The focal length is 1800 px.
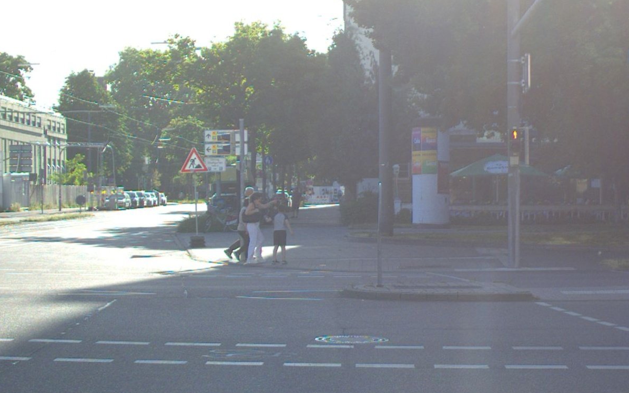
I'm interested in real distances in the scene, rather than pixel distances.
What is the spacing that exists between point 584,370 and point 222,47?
62760 millimetres

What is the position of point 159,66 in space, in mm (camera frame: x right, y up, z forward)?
(-6750, 5640, 78927)

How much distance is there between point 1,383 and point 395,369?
11.9 ft

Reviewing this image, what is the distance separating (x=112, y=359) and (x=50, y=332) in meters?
2.87

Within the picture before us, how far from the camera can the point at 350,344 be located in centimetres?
1854

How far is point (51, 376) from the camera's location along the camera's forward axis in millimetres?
15102

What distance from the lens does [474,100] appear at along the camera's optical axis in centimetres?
4568

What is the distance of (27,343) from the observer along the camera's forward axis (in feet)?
58.8

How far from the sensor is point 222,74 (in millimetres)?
76489

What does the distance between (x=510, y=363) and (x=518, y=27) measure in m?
29.4

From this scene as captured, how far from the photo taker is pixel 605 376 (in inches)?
620

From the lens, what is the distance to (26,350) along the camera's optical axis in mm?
17367

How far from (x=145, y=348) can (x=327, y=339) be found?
7.36 feet

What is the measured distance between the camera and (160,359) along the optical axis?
1670 cm

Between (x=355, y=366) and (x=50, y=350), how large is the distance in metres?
3.14

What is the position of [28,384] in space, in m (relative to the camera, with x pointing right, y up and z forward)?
(-2.31, -1.51, 14.57)

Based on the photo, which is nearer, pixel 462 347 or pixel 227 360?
pixel 227 360

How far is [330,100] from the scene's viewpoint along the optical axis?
75815mm

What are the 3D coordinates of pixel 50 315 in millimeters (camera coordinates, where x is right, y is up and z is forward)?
(-3151, -1415, 21567)
